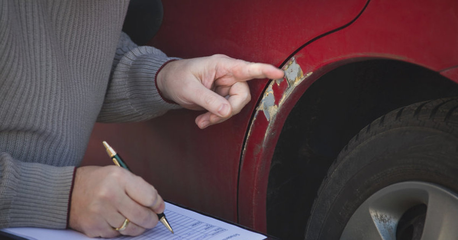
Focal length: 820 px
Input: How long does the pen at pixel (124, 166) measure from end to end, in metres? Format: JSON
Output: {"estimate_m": 0.133}
